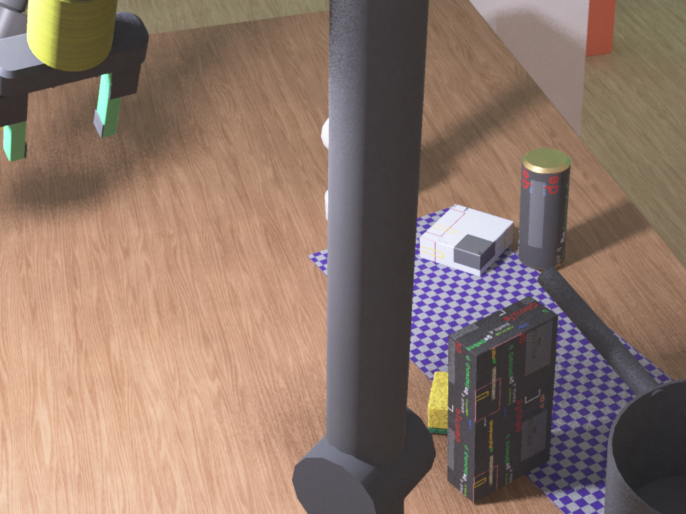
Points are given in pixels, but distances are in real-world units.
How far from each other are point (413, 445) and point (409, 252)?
0.198 meters

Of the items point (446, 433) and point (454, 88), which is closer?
point (446, 433)

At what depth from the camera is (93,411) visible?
138.4cm

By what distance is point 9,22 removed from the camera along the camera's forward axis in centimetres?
133.0

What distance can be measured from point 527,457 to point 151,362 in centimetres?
41.9

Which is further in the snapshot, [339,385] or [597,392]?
[597,392]

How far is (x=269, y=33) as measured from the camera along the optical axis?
2.116m

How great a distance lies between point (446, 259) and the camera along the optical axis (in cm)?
156.5

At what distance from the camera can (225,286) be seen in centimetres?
155.7

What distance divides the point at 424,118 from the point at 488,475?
0.736 meters

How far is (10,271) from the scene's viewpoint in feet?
5.245

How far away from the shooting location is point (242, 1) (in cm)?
410.6

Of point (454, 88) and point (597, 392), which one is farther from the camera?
point (454, 88)

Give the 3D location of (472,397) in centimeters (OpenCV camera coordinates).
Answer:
(11.2, 12.1, 118.5)

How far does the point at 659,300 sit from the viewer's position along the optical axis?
1.505 metres

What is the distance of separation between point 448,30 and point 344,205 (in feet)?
4.100

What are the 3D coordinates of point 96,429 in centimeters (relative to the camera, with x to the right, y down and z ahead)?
(-24.5, 17.1, 136.1)
